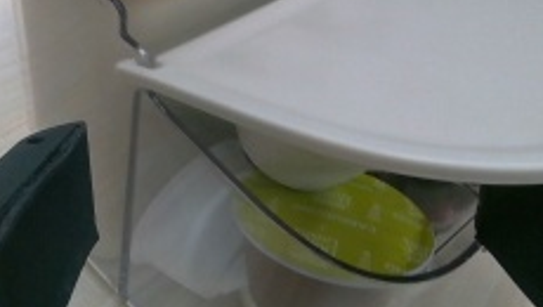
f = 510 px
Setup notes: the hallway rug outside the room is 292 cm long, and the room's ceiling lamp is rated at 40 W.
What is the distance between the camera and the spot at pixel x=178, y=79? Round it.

10 cm

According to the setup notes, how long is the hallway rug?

292 cm

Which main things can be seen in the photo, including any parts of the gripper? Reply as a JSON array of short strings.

["white shelf", "metal wire frame", "cup with a yellow-green printed lid", "white rounded object", "translucent white object", "dark gripper fingers"]

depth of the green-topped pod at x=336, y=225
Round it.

13 cm

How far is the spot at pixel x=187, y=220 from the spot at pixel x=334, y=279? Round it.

5 cm

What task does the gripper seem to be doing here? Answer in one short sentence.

It seems to be reaching towards items stored on a small rack.

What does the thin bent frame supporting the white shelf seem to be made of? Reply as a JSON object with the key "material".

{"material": "metal"}

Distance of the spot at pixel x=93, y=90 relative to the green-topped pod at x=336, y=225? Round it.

7 cm

